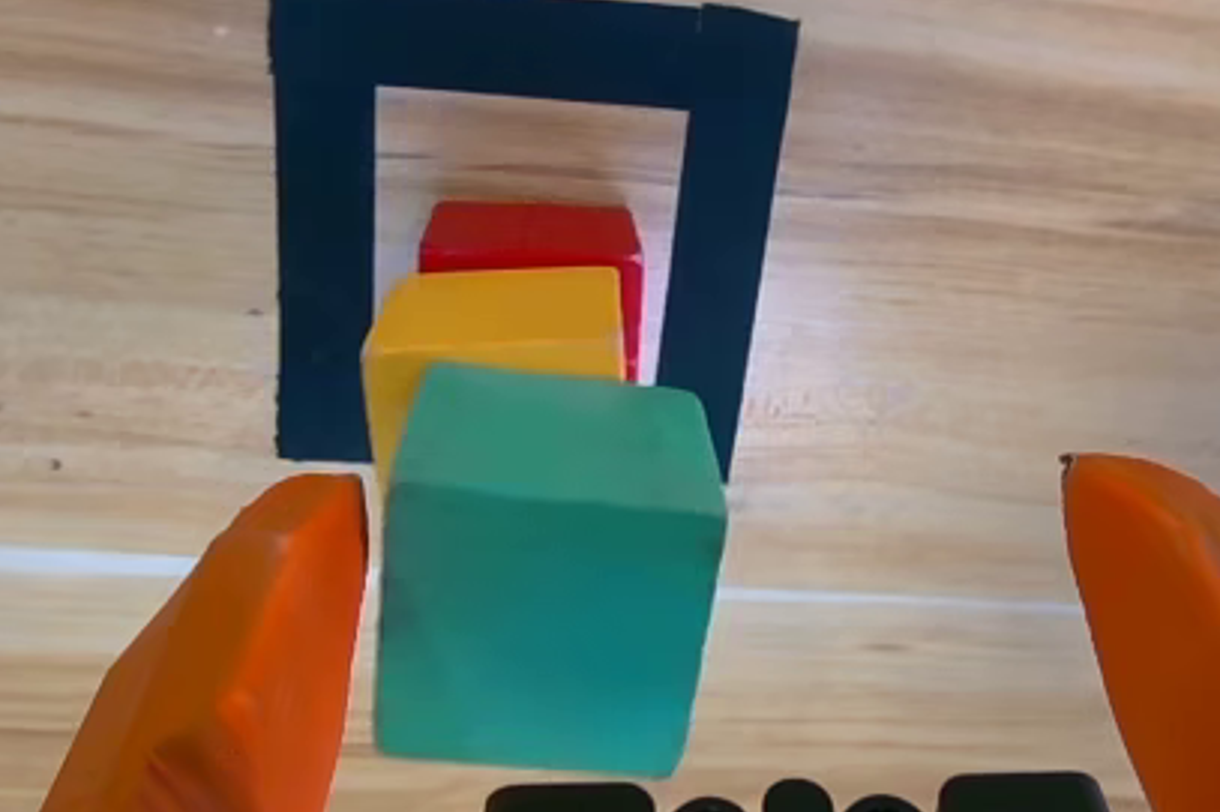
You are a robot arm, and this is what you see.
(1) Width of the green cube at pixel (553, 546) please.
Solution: 1.5 inches
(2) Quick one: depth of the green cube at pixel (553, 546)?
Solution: 5.5 inches
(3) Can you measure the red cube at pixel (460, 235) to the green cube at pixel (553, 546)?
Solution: 3.9 inches
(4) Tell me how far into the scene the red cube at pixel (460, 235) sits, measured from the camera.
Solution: 8.6 inches
